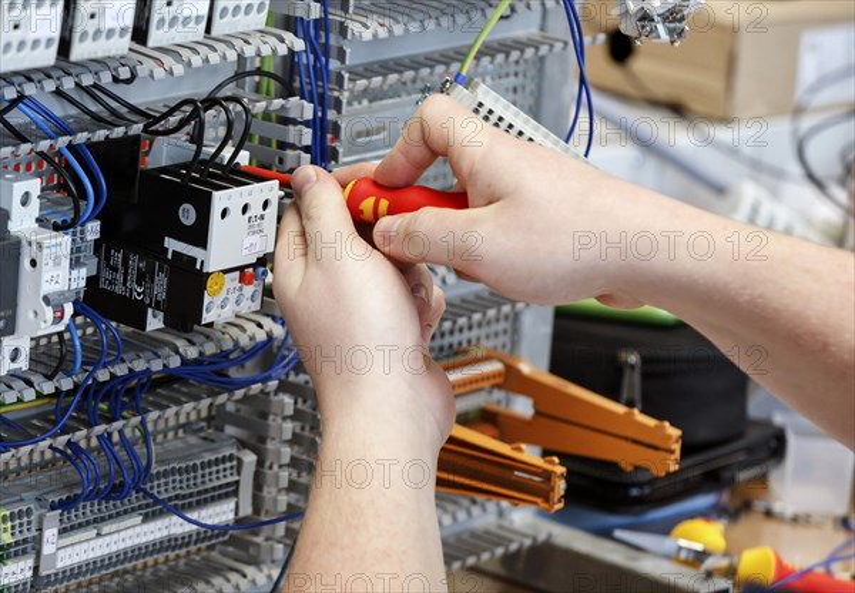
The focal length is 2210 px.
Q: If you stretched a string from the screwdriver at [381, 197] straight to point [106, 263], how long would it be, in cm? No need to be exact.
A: 19 cm
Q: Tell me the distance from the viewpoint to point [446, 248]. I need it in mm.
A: 1165 mm
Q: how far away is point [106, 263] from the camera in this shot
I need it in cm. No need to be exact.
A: 132 cm
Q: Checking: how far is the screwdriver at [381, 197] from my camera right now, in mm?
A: 1231 mm
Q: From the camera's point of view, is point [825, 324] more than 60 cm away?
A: yes
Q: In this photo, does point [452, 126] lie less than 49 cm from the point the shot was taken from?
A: no
